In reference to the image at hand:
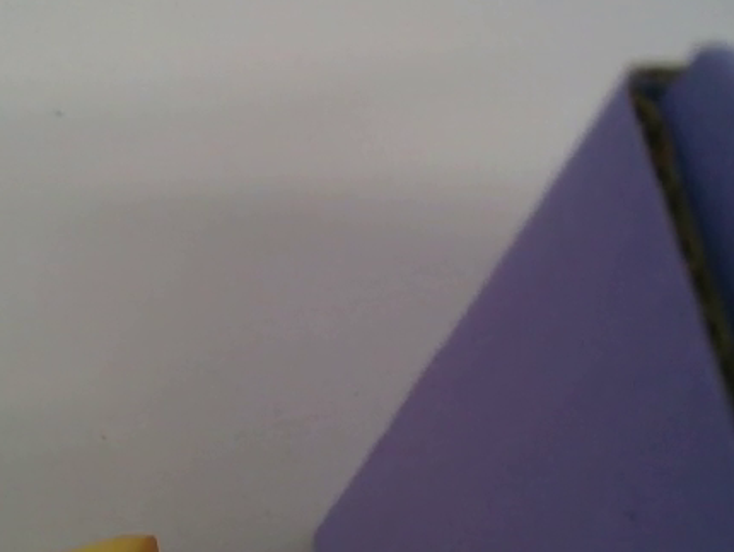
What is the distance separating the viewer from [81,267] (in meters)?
0.137

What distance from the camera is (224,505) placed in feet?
0.384

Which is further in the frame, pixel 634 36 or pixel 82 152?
pixel 634 36

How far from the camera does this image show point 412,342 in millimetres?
144

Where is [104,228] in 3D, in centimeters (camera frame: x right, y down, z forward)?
(-5.7, -1.0, 14.3)

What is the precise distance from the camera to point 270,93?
0.175m

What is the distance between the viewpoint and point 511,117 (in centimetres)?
18.9

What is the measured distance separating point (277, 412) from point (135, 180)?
0.064 m

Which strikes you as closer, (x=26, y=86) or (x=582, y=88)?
(x=26, y=86)

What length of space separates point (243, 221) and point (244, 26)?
0.220 ft

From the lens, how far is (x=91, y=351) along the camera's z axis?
0.127m

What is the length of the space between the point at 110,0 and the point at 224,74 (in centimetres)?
4.1

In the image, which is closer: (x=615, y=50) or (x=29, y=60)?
(x=29, y=60)

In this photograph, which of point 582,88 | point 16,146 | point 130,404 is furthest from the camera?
point 582,88

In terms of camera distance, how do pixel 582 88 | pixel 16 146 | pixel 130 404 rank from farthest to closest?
1. pixel 582 88
2. pixel 16 146
3. pixel 130 404

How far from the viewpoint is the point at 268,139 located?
167mm

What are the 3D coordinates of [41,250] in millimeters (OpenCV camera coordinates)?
(-69, -6, 137)

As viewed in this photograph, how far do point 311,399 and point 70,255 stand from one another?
59 mm

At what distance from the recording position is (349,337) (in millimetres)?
141

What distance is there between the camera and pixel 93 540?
4.27 inches

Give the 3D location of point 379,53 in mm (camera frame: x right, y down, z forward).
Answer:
(3, -62, 193)

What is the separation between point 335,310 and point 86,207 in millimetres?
60

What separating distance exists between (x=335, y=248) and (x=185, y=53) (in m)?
0.071
